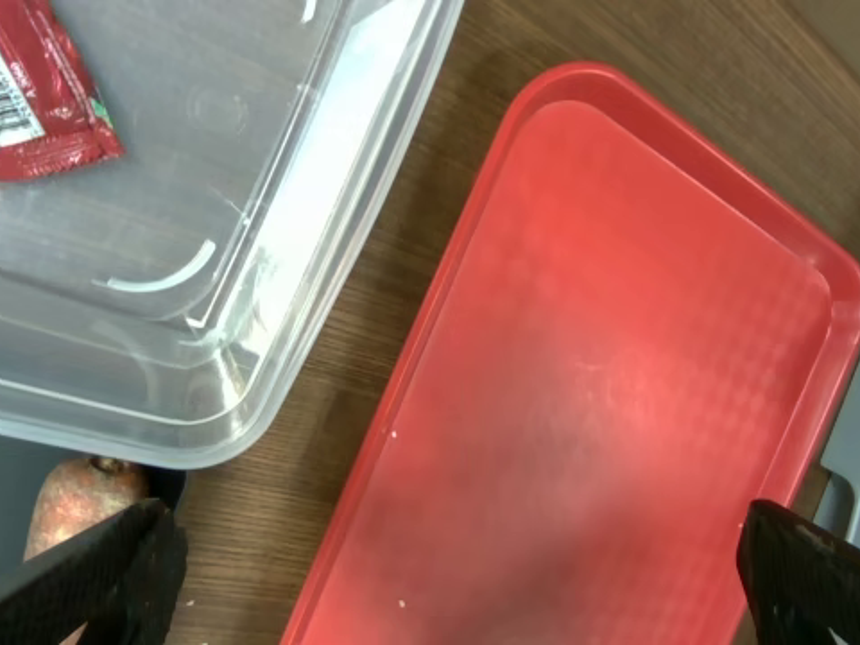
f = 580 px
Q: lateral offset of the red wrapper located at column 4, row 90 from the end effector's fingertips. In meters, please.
0.139 to the left
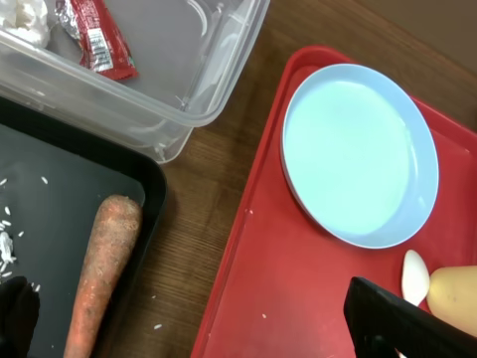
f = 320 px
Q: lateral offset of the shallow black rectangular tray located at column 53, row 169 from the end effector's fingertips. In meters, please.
0.109 to the left
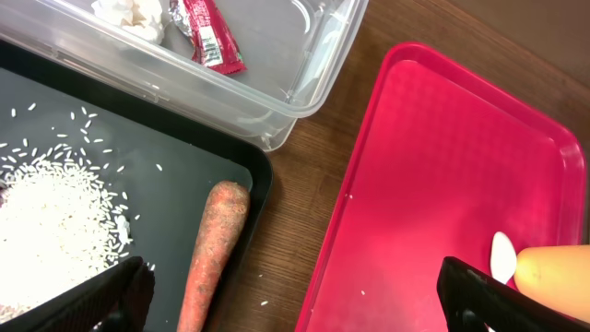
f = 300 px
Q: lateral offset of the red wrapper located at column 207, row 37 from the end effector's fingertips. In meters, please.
0.078 to the left
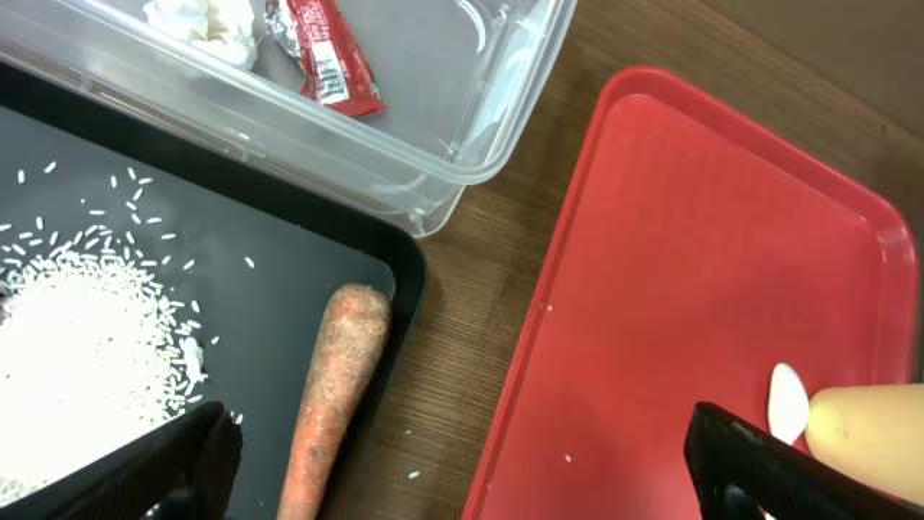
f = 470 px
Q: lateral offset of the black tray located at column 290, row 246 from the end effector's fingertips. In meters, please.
0.095 to the left
